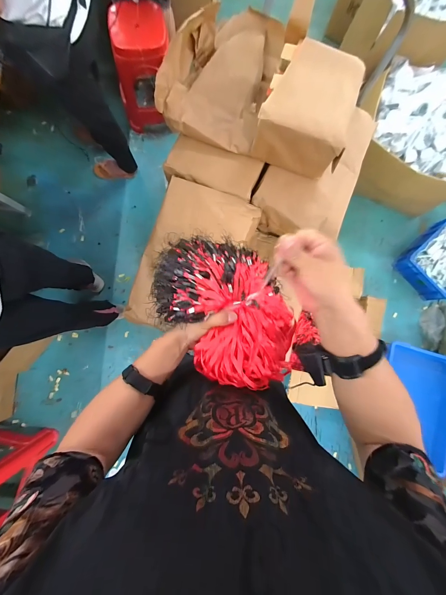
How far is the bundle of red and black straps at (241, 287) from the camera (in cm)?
42.8
